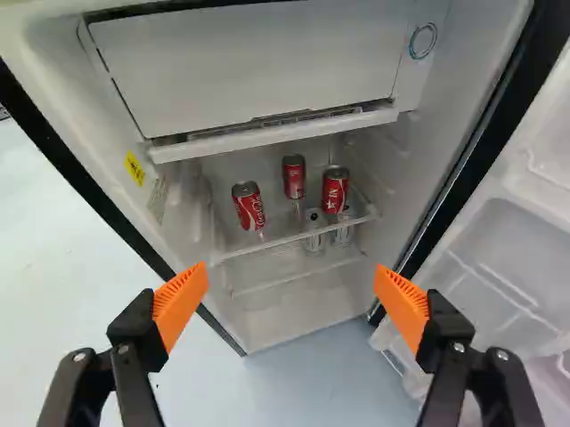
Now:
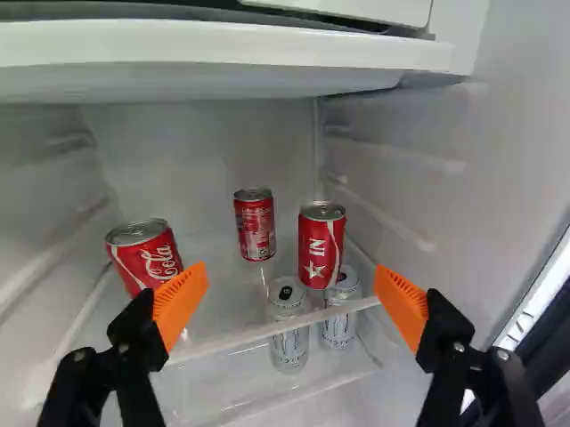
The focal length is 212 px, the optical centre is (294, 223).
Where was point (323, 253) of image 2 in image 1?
[336, 195]
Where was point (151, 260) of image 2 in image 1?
[254, 202]
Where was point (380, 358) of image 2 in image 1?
[366, 251]
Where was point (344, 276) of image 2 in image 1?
[347, 207]
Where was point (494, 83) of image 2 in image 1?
[422, 118]
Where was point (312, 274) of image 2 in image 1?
[329, 206]
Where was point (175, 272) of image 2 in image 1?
[261, 208]
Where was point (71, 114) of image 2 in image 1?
hidden
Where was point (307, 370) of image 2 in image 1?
[324, 258]
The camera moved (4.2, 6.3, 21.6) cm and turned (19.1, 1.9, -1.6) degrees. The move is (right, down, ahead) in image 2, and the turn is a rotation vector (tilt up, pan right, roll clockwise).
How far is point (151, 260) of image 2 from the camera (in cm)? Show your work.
Match in image 1: (254, 202)
Lens distortion: small
With the camera's turn undone = (254, 202) rotated by (-19.1, -1.9, 1.6) degrees = (245, 273)
Parallax in x = 245 - 151 = 94 px
Pixels from centre = 245 - 294 = -49 px
Depth = (focal length · move right - pixels from centre · move ahead) / parallax = (212 · 4.2 - (-49) · 21.6) / 94 = (890.4 - (-1058.4)) / 94 = 1948.8 / 94 = 20.7 cm
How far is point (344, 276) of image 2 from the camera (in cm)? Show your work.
Match in image 1: (347, 207)
Lens distortion: small
With the camera's turn undone = (347, 207) rotated by (-19.1, -1.9, 1.6) degrees = (341, 280)
Parallax in y = 280 - 276 = 4 px, too small to triangulate
Depth ≈ 32.5 cm
